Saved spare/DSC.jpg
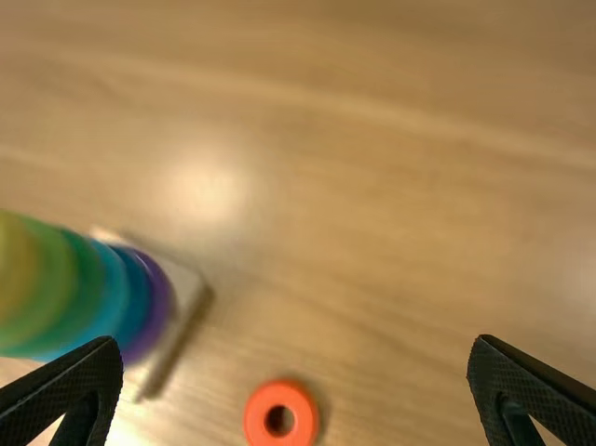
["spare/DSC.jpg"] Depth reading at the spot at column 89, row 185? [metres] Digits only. 0.283
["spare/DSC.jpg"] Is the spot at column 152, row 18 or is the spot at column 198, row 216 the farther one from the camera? spot at column 152, row 18
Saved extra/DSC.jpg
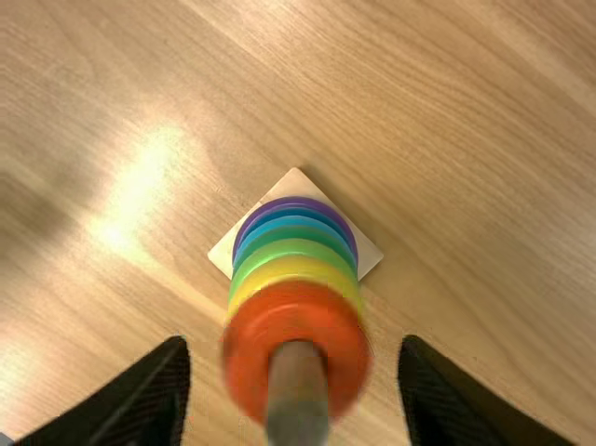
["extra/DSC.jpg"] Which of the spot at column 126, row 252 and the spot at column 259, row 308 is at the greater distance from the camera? spot at column 126, row 252
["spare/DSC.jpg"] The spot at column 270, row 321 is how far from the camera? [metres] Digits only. 0.240
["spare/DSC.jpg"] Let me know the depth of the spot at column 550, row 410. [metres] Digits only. 0.065
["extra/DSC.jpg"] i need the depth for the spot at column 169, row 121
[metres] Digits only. 0.247
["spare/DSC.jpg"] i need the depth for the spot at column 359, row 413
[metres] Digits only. 0.217
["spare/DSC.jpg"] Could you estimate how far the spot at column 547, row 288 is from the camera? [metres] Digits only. 0.237
